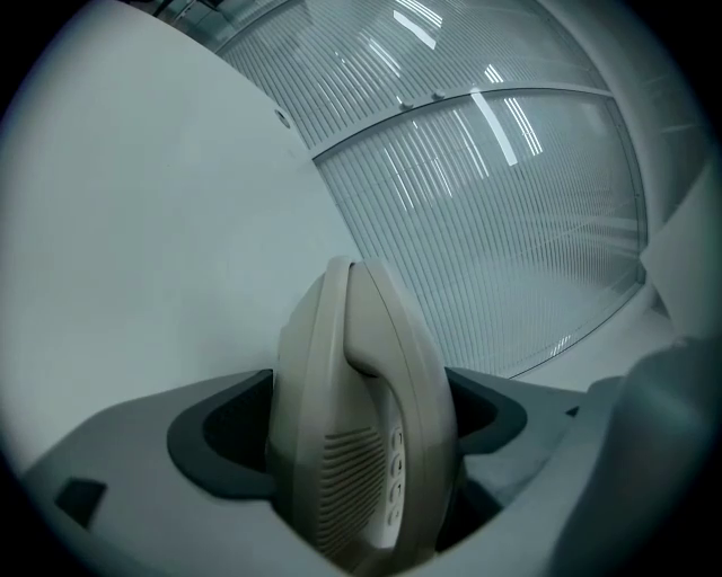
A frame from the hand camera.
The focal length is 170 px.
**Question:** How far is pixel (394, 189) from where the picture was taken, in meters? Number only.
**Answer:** 0.449

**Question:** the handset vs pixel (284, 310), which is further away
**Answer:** pixel (284, 310)

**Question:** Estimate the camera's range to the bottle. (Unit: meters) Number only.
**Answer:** not in the image

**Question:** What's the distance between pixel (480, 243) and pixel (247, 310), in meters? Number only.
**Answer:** 0.583

